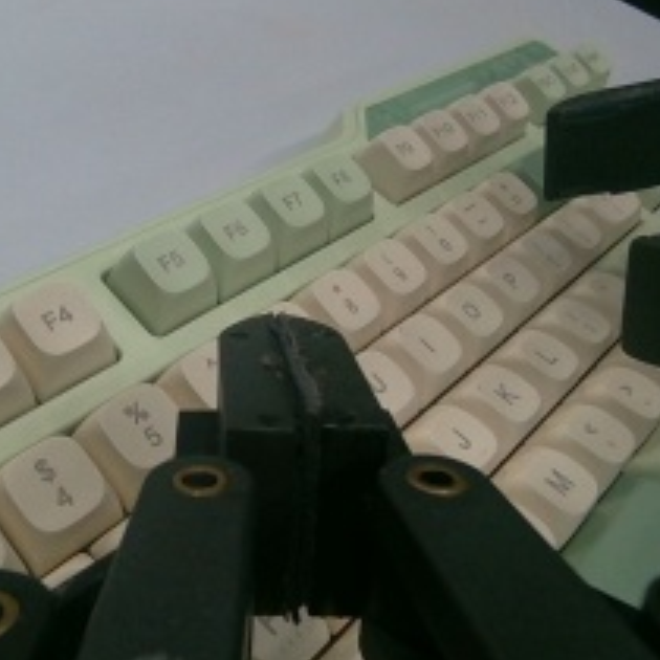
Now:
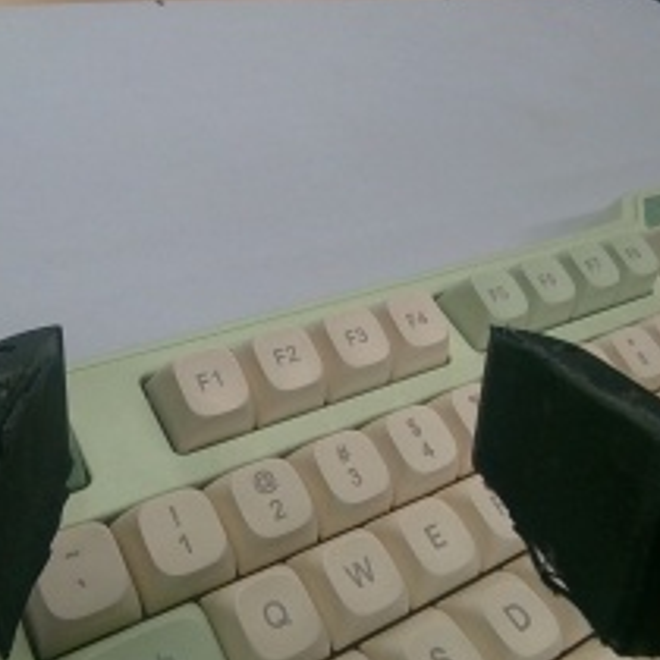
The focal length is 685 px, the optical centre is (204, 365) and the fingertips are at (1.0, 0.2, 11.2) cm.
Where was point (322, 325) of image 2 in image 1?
out of view
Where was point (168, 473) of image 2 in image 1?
out of view
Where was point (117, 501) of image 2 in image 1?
out of view
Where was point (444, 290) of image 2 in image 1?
[113, 266]
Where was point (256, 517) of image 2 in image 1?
out of view
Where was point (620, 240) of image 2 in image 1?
[327, 165]
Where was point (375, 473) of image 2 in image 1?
out of view
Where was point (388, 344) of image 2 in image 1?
[13, 361]
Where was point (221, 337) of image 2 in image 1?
out of view
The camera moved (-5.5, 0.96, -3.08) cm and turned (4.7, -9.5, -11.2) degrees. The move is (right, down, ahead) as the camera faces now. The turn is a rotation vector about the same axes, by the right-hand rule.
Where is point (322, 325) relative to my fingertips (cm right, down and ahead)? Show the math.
In image 1: out of view, so can't triangulate
Depth by eye ≈ 15.3 cm
Right of the camera = (x - centre x) × depth / focal length = (322 - 204) × 15.3 / 685 = 2.6 cm
Down from the camera = (y - centre y) × depth / focal length = (325 - 365) × 15.3 / 685 = -0.9 cm
Offset = (right, down, depth) - fingertips = (2.6, -0.9, 15.3) - (1.0, 0.2, 11.2) = (1.6, -1.1, 4.1) cm
Between the fingers? no
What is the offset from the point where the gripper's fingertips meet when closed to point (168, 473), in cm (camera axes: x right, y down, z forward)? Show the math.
In image 1: out of view, so can't triangulate
Depth by eye ≈ 13.3 cm
Right of the camera = (x - centre x) × depth / focal length = (168 - 204) × 13.3 / 685 = -0.7 cm
Down from the camera = (y - centre y) × depth / focal length = (473 - 365) × 13.3 / 685 = 2.1 cm
Offset = (right, down, depth) - fingertips = (-0.7, 2.1, 13.3) - (1.0, 0.2, 11.2) = (-1.7, 1.9, 2.1) cm
Between the fingers? no
